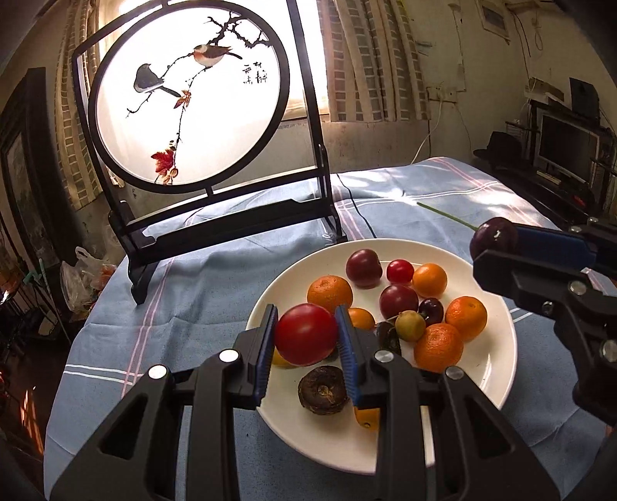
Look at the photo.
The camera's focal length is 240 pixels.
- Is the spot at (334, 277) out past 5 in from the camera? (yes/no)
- yes
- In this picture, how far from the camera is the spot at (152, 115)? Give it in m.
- 0.232 m
